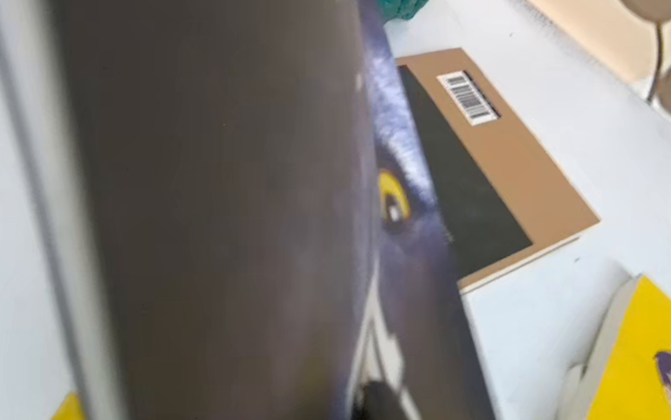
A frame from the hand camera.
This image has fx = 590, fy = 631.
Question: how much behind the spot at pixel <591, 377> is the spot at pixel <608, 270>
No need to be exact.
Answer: 0.08 m

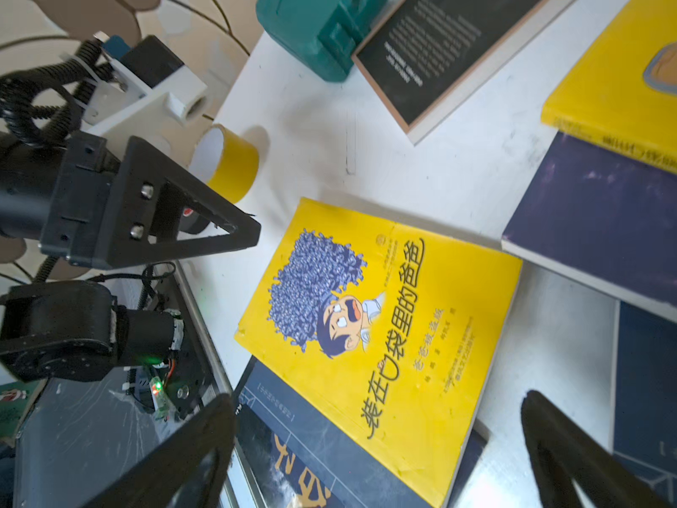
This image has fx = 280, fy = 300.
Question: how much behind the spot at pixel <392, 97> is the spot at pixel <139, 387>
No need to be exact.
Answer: 0.14 m

